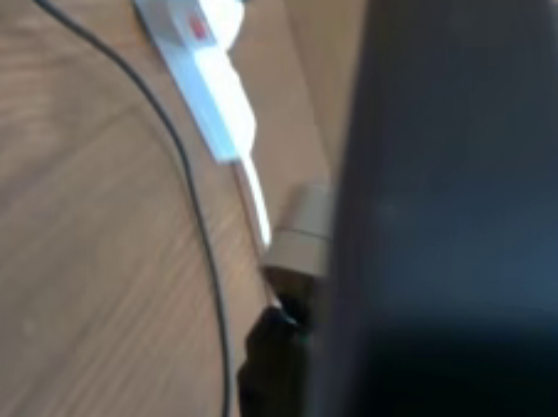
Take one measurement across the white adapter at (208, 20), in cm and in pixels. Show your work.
True size ~ 6.8 cm
Endpoints: (157, 46), (243, 3)
Apparent size = sqrt((243 - 157)**2 + (46 - 3)**2) = 96 px
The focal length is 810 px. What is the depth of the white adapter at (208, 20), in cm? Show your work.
Distance = focal length * true size / apparent size = 810 * 6.8 / 96 = 57.4 cm
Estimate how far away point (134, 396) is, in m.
0.444
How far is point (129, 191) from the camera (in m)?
0.488
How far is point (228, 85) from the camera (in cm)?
61.6
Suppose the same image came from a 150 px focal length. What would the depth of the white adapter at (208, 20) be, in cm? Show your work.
Distance = focal length * true size / apparent size = 150 * 6.8 / 96 = 10.6 cm
